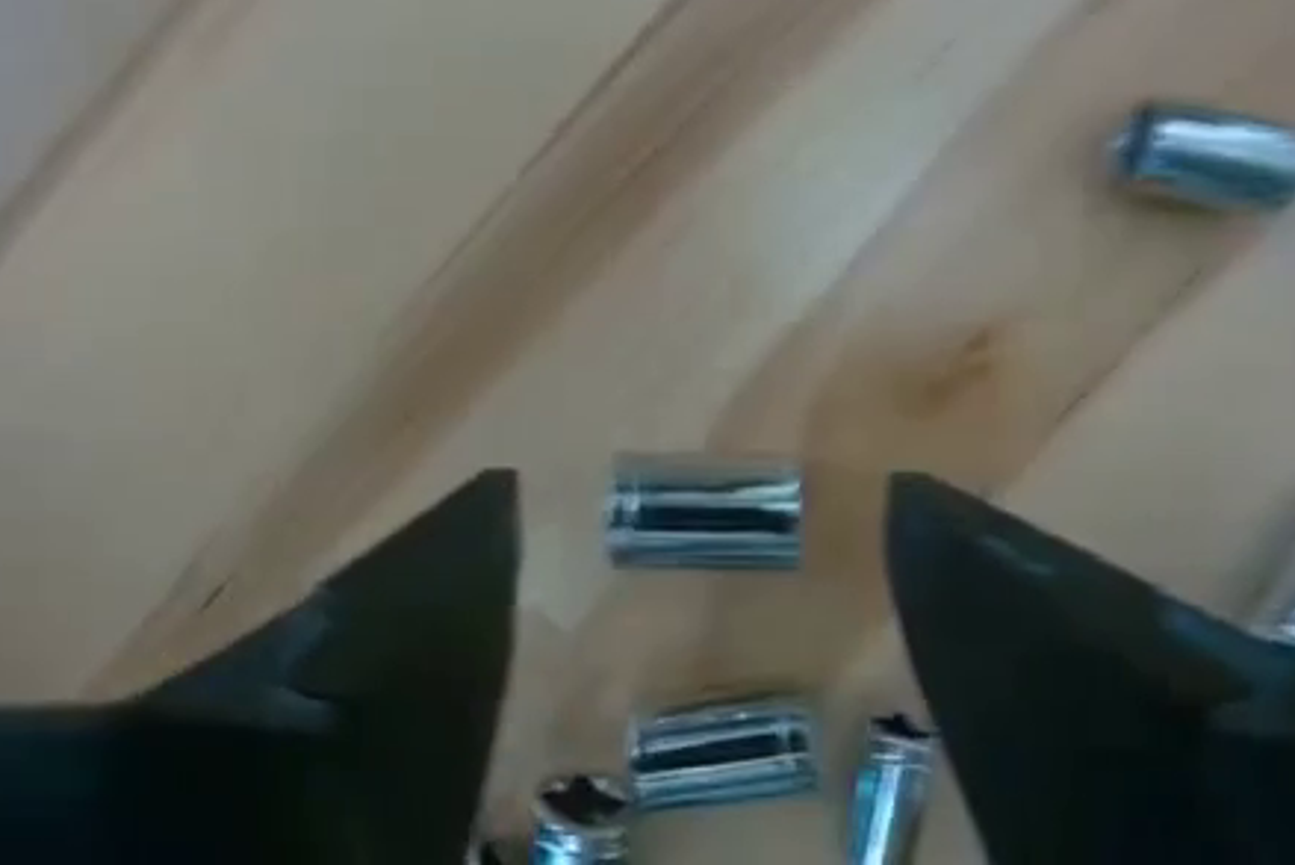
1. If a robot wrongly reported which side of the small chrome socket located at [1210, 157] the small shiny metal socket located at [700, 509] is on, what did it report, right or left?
Right
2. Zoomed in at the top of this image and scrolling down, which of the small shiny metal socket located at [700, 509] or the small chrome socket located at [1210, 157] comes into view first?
The small chrome socket
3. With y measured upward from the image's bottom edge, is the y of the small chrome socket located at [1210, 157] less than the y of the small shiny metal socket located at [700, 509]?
No
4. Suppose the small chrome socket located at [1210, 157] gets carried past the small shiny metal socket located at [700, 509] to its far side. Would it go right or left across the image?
Left
